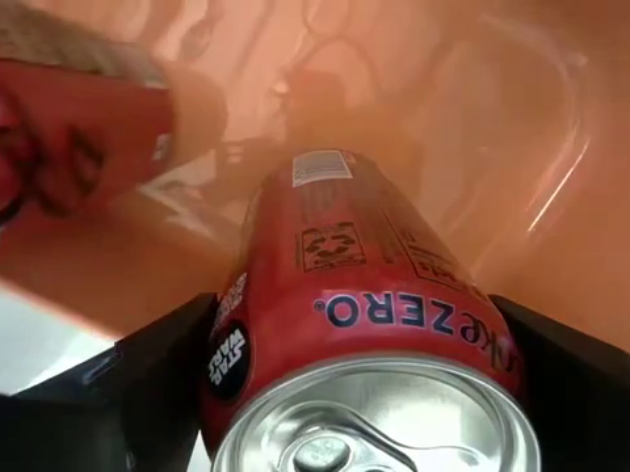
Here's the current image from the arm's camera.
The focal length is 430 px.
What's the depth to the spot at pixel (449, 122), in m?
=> 0.190 m
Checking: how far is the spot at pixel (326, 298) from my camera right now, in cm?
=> 7.0 cm
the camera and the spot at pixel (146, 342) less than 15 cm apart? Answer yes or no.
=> Yes
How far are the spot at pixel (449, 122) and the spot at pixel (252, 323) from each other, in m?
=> 0.150 m
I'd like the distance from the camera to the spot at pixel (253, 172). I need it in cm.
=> 19.5 cm
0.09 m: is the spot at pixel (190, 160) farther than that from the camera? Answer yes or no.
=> Yes
